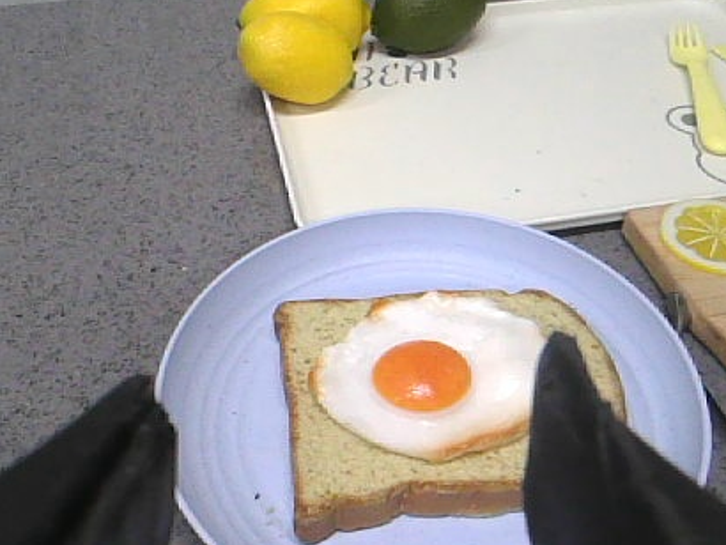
- Which one is less deep in the scene, the spot at pixel [131, 284] or the spot at pixel [633, 361]?
a: the spot at pixel [131, 284]
b: the spot at pixel [633, 361]
- b
- Which one is less deep in the scene, the spot at pixel [631, 340] or the spot at pixel [13, 4]?
a: the spot at pixel [13, 4]
b: the spot at pixel [631, 340]
- b
- Which one is less deep in the scene, the spot at pixel [631, 365] or the spot at pixel [528, 98]?
a: the spot at pixel [528, 98]
b: the spot at pixel [631, 365]
- b
- Q: distance between the spot at pixel [631, 365] and the spot at pixel [528, 98]?
a: 0.122m
b: 0.252m
- b
- How far off is the spot at pixel [362, 108] from whoever took this picture?
a: 1.174m
b: 0.573m
- b
- How far do you reckon the spot at pixel [131, 284] is from the spot at pixel [362, 108]?
a: 0.110m
b: 0.206m
- b
- The spot at pixel [631, 340] to the spot at pixel [13, 4], how far?
a: 1.062m
b: 0.290m
c: 0.555m
- c
